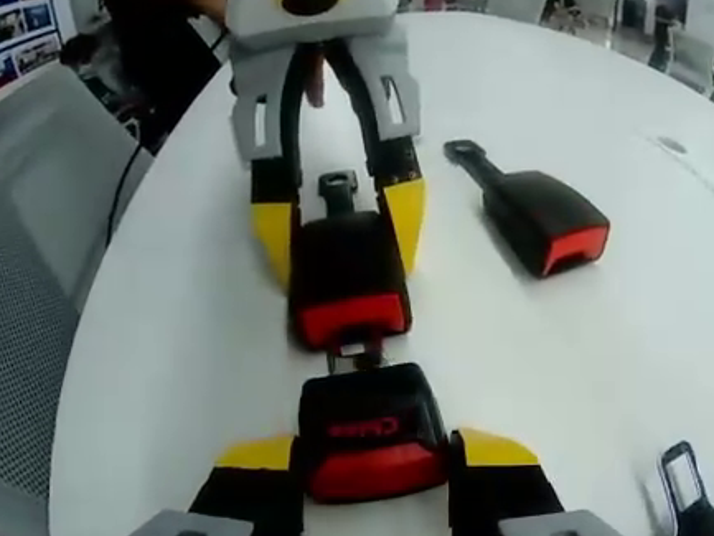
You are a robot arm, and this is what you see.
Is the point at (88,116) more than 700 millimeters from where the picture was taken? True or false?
false
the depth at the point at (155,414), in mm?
145 millimeters
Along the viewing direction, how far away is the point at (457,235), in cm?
21 centimeters
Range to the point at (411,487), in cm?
10 centimeters
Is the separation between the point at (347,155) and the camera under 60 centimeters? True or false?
true
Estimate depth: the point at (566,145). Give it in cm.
29 centimeters
